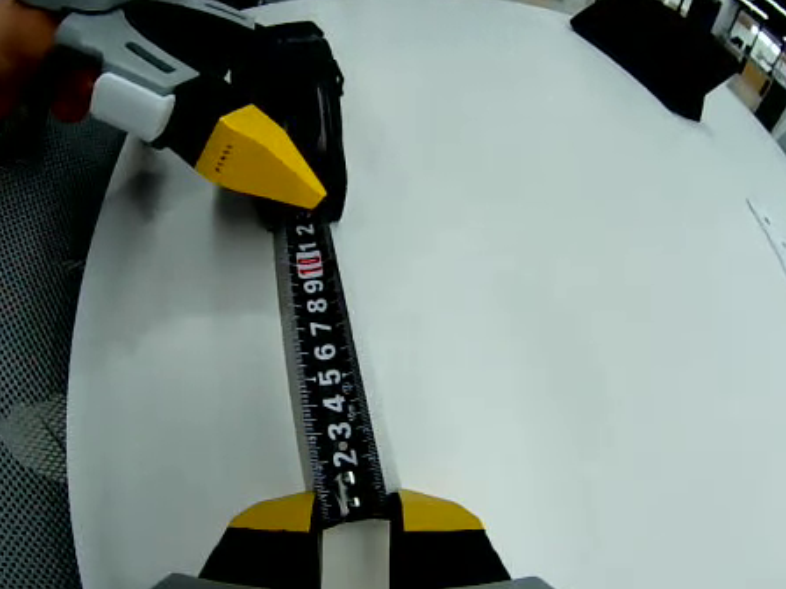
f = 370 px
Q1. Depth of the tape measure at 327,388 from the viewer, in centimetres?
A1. Somewhere near 12.5cm.

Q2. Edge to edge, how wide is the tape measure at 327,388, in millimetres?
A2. Just about 24mm.

